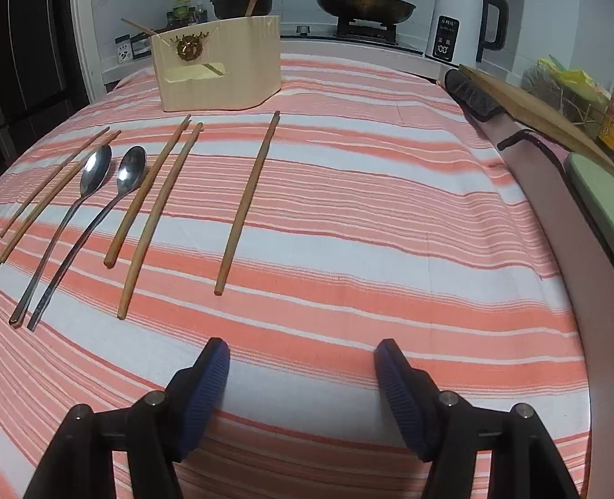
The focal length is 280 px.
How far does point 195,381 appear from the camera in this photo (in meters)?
0.08

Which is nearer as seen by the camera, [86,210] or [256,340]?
[256,340]

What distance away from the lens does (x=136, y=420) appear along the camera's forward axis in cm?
5.7

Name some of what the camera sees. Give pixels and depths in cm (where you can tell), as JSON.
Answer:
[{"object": "smaller spoon", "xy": [131, 171], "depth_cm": 19.6}, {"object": "beige utensil holder", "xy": [220, 67], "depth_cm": 27.4}, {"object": "wooden board", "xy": [533, 108]}, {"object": "single chopstick", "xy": [248, 202], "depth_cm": 18.5}, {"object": "large spoon", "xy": [95, 171], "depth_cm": 20.3}, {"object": "white kettle", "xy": [460, 20]}]

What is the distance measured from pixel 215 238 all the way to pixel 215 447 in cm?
11.6

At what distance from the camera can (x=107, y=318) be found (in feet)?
0.40

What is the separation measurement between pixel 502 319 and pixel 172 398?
0.16m

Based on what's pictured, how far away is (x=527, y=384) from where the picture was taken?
3.72 inches

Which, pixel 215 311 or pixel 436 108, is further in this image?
pixel 436 108

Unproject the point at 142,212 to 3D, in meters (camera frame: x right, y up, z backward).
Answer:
(-0.121, 0.029, -0.180)

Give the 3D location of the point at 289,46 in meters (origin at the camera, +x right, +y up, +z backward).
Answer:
(-0.039, 0.484, -0.535)

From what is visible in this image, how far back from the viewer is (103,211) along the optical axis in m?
0.18

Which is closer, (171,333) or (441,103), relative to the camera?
(171,333)

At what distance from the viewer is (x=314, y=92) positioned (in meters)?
0.36

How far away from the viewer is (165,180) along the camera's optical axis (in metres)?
0.20

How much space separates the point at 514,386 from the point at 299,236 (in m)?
0.15

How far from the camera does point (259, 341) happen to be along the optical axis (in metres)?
0.12

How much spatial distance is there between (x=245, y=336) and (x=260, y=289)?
0.087ft
